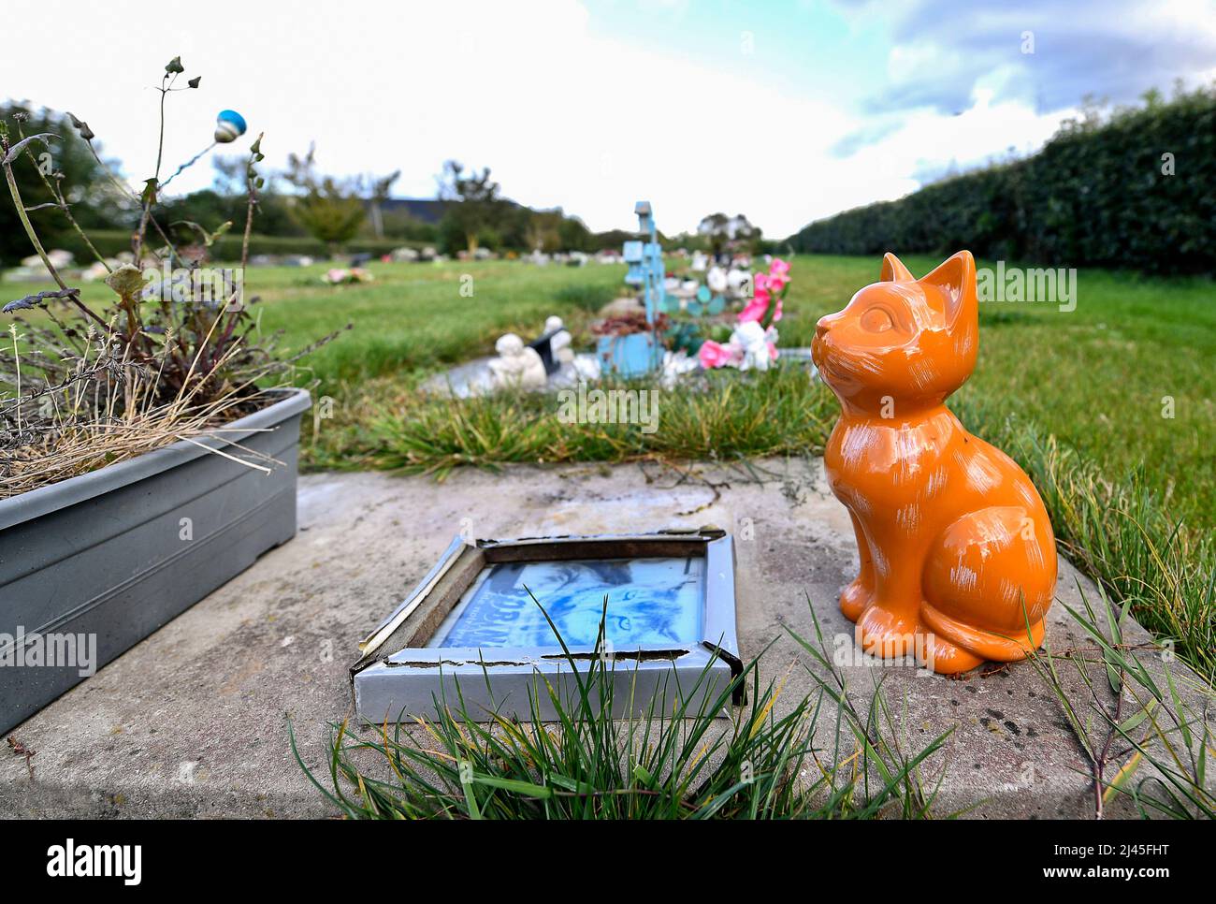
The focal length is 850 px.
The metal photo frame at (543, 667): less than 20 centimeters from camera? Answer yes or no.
no

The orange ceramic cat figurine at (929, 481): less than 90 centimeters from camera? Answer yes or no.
yes

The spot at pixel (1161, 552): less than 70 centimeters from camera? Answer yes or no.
yes

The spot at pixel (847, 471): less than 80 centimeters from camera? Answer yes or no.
yes

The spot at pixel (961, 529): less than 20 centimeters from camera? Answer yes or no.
no

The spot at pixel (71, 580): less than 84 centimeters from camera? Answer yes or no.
yes

